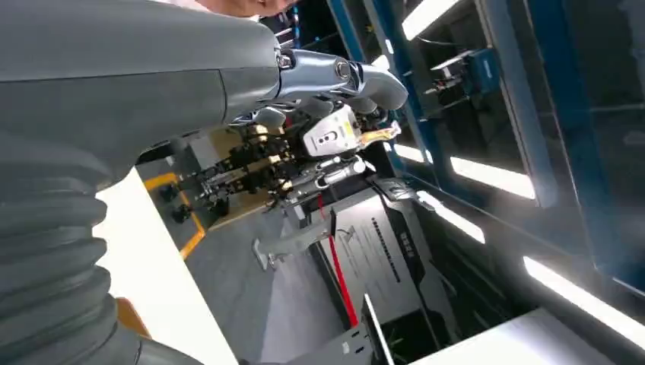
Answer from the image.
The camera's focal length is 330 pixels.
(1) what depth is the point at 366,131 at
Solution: It's about 85.9 in away.
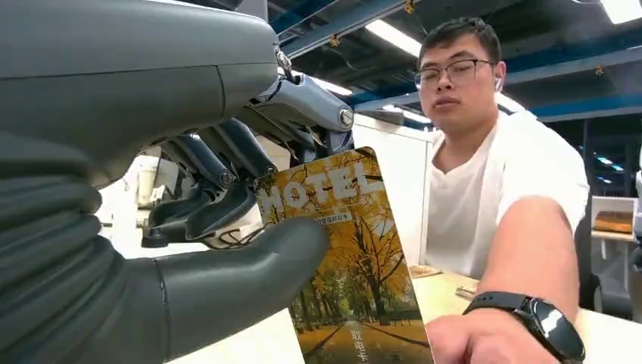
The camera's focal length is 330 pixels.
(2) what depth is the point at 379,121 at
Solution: It's about 20.4 in away.
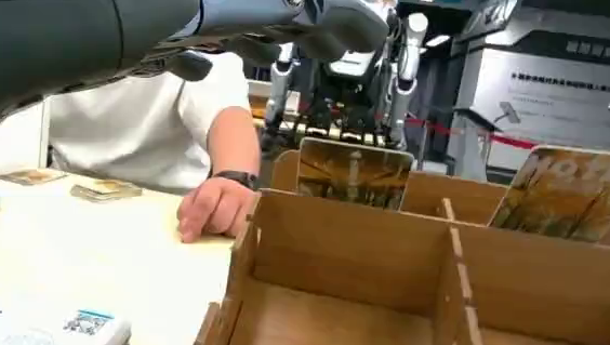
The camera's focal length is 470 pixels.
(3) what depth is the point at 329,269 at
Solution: It's about 9.7 in away.
